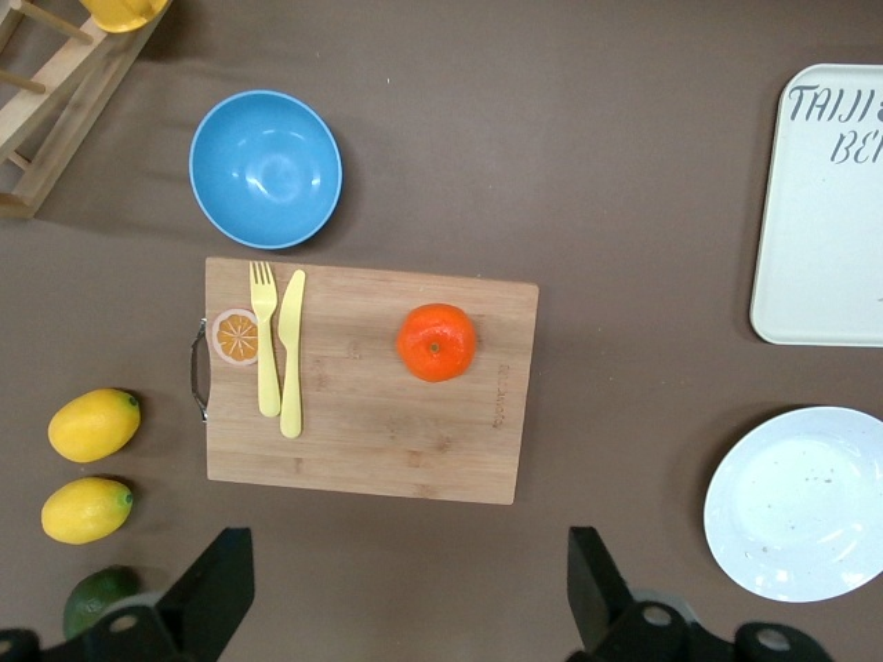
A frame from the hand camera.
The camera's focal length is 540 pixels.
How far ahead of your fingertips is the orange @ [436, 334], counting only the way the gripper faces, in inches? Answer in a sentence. In the gripper's forward direction, the gap from the tips to the orange @ [436, 334] measures 12.6 inches.
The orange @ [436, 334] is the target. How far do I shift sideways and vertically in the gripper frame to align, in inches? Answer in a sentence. Move the gripper 0.1 inches to the right and 1.4 inches up.
